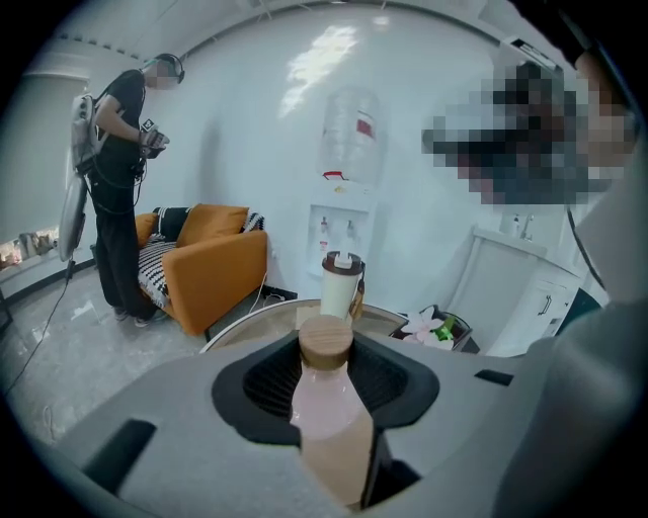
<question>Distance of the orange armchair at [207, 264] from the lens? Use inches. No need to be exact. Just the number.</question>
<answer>23</answer>
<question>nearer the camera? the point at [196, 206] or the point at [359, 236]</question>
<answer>point at [359, 236]</answer>
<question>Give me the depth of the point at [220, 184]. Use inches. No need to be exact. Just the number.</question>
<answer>39</answer>
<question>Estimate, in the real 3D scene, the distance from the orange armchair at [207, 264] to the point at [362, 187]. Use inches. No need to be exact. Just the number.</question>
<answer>29</answer>
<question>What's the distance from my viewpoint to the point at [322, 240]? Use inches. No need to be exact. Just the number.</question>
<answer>26</answer>
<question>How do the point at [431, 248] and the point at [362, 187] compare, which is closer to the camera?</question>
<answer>point at [362, 187]</answer>
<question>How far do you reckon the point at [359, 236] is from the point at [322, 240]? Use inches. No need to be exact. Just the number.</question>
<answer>6</answer>
